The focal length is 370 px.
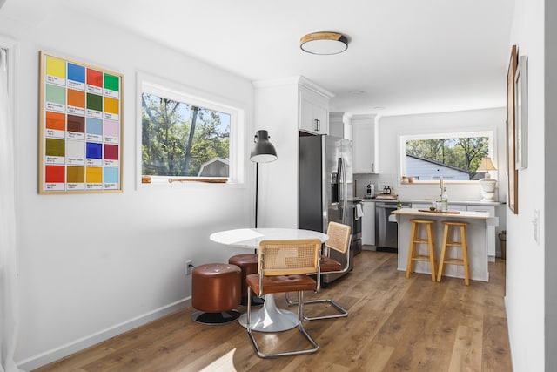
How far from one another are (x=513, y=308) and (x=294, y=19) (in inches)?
99.8

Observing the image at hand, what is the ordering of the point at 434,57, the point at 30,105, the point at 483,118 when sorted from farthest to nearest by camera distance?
the point at 483,118, the point at 434,57, the point at 30,105

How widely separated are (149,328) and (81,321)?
0.57 meters

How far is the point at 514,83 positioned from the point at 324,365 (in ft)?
6.84

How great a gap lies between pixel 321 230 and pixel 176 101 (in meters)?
2.11

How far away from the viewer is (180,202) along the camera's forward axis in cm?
357

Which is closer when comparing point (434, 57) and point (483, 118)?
point (434, 57)

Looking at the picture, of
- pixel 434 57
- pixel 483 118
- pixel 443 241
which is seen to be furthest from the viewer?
pixel 483 118

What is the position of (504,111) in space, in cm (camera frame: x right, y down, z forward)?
(370, -121, 612)

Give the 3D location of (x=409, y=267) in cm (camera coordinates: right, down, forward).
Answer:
(166, 104, 473)

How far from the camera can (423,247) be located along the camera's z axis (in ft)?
16.3

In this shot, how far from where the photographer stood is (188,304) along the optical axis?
3.66 metres

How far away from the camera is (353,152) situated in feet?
23.0

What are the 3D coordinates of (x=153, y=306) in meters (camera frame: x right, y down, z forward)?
(-1.11, 1.06, 3.30)

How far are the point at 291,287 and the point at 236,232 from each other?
1.04 metres

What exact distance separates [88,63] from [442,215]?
4.00 m

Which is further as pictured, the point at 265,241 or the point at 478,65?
the point at 478,65

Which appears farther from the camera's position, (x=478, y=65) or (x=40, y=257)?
(x=478, y=65)

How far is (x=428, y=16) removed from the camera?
109 inches

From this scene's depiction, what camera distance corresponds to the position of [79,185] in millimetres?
2682

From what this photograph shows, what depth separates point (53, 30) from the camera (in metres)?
2.54

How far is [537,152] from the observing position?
1.20 m

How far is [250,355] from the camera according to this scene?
103 inches
